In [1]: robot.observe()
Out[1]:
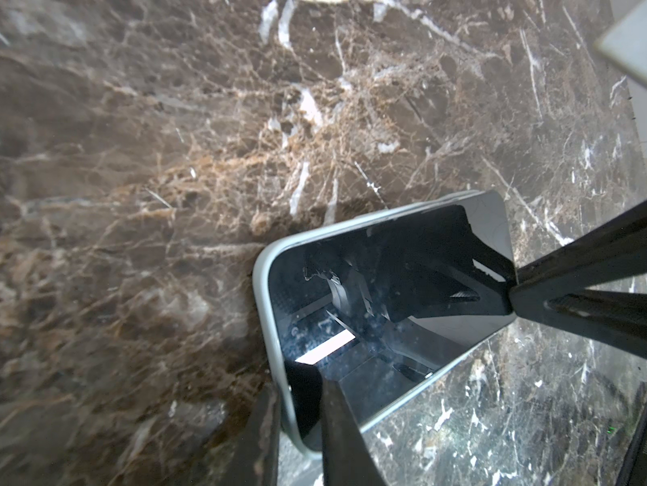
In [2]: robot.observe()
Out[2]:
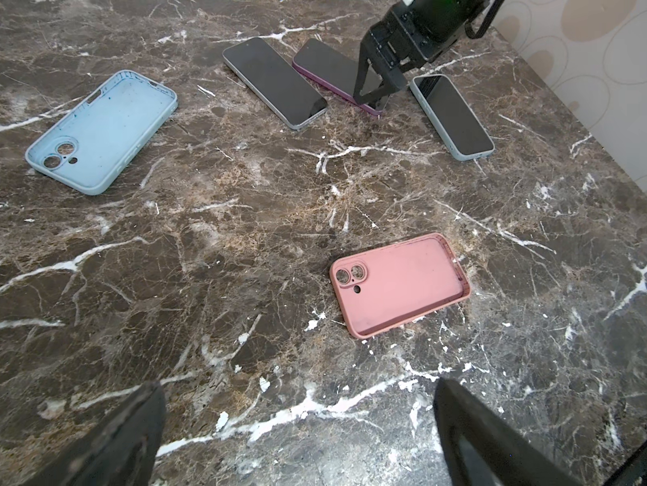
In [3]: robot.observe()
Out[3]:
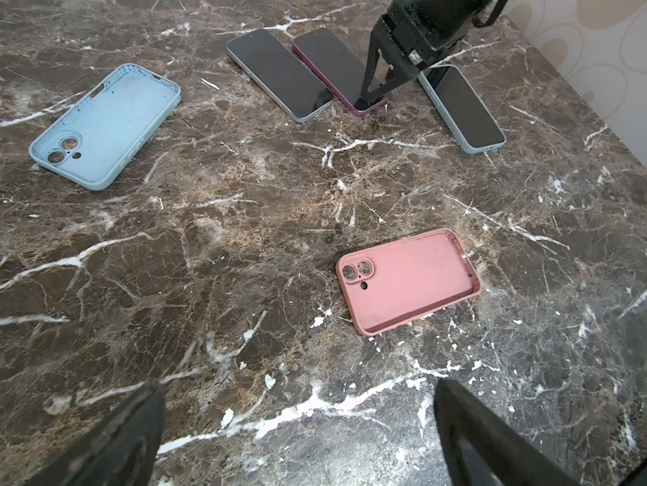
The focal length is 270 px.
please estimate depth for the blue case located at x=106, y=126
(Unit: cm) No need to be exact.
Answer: 26
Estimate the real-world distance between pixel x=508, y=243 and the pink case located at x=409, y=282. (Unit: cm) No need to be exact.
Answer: 15
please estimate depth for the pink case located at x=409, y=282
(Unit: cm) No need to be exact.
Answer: 29
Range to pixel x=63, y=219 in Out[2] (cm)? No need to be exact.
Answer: 23
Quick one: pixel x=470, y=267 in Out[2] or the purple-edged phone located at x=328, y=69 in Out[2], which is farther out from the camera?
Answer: purple-edged phone located at x=328, y=69 in Out[2]
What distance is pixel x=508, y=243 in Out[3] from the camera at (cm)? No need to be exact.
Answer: 35
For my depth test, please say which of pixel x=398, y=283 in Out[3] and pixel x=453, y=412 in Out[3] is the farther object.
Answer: pixel x=398, y=283 in Out[3]
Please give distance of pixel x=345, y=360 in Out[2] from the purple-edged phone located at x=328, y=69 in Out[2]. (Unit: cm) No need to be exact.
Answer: 37
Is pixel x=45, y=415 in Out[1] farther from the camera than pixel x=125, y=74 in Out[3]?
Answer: no
